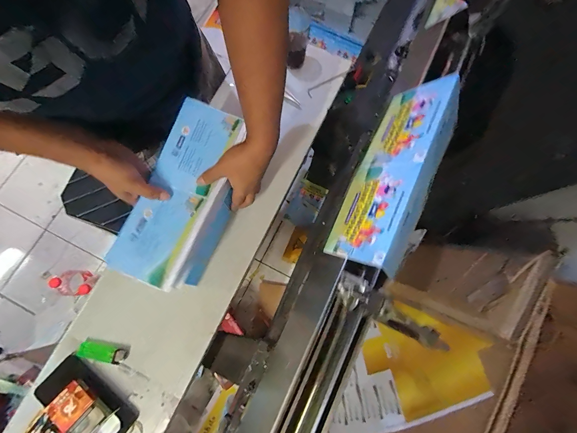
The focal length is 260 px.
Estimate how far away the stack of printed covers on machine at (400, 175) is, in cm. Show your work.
Endpoints: (442, 76), (363, 264)
True size ≈ 30.5 cm
Size in pixels = √((442 − 363)² + (264 − 76)²) = 204 px
Distance from the camera = focal length × true size / size in pixels = 260 × 30.5 / 204 = 38.9 cm
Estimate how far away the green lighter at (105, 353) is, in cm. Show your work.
Endpoints: (78, 347), (127, 356)
True size ≈ 8.8 cm
Size in pixels = √((127 − 78)² + (356 − 347)²) = 50 px
Distance from the camera = focal length × true size / size in pixels = 260 × 8.8 / 50 = 45.8 cm
